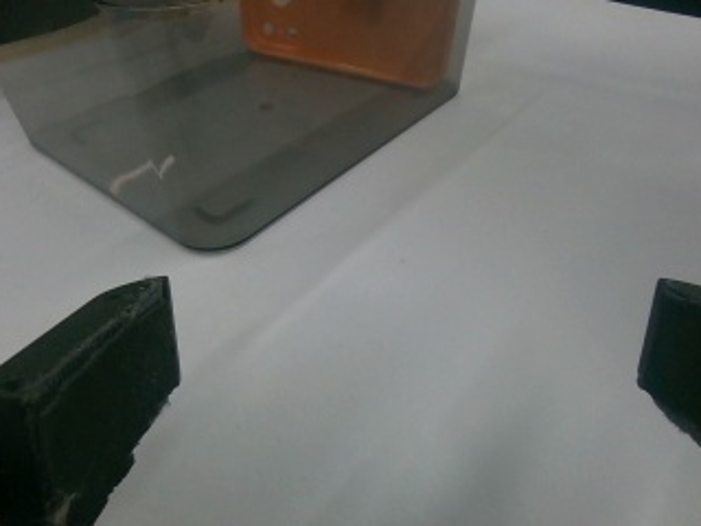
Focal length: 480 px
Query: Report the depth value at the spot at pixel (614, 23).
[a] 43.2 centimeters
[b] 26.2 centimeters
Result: [a] 43.2 centimeters
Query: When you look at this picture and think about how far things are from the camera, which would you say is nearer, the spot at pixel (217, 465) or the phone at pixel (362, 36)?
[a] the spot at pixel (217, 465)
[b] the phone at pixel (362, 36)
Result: [a] the spot at pixel (217, 465)
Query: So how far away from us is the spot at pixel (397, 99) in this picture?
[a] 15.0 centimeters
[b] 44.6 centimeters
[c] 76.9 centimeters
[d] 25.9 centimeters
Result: [d] 25.9 centimeters
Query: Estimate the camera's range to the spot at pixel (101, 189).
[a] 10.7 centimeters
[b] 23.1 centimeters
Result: [b] 23.1 centimeters
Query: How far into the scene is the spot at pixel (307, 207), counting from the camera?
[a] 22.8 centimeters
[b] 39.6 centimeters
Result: [a] 22.8 centimeters
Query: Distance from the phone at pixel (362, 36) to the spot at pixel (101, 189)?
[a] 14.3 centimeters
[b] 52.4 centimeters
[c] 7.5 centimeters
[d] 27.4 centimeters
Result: [a] 14.3 centimeters
